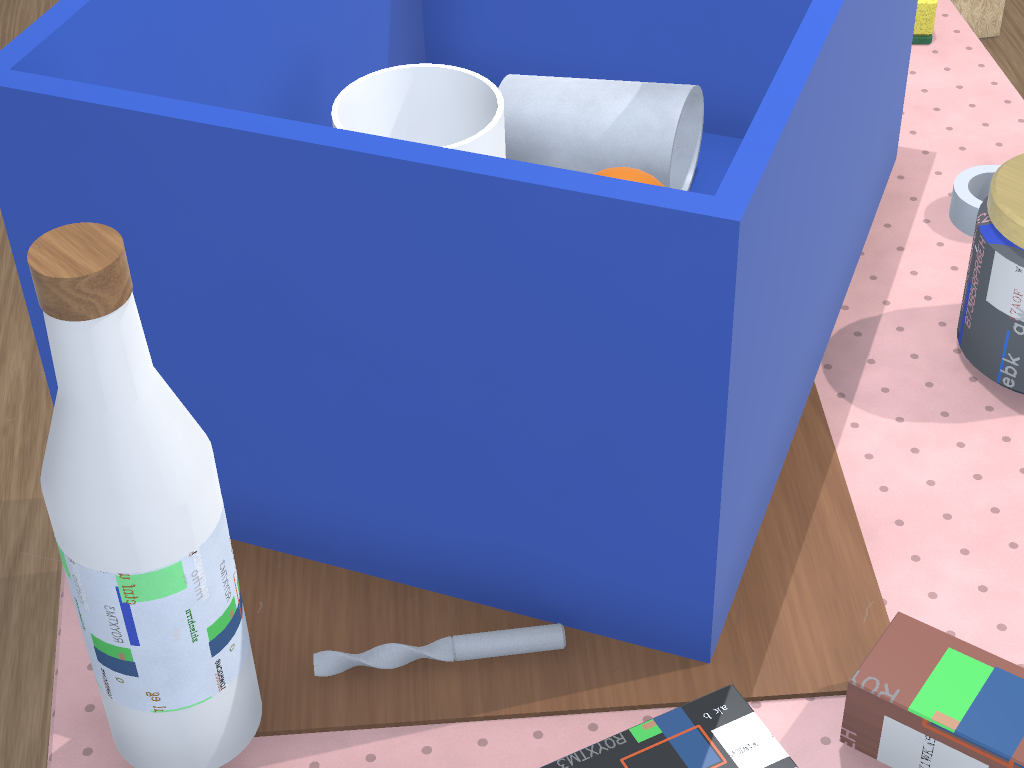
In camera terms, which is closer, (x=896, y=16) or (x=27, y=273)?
(x=27, y=273)

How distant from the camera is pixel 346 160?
1.970ft

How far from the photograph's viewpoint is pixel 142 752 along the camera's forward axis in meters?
0.656

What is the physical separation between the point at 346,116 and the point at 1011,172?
0.330 m

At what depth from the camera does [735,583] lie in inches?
28.39

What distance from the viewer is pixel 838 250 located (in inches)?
32.17

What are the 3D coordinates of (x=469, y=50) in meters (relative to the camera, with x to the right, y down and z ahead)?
(-0.026, -0.201, 1.027)

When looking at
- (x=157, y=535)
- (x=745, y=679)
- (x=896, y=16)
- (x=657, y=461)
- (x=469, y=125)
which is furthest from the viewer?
(x=469, y=125)

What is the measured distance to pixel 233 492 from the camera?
29.15 inches

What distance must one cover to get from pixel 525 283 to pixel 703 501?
0.363 ft

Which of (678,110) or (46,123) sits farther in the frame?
(678,110)

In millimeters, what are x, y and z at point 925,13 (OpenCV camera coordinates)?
(260, -233, 1071)

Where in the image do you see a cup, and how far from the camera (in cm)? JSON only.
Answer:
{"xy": [604, 125], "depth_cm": 91.0}

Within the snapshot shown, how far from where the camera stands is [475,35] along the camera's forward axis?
1.018 m

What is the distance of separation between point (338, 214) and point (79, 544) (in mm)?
148

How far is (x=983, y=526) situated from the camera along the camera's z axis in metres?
0.758

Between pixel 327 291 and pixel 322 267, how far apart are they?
1.1 centimetres

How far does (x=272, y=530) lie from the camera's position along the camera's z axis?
2.452 feet
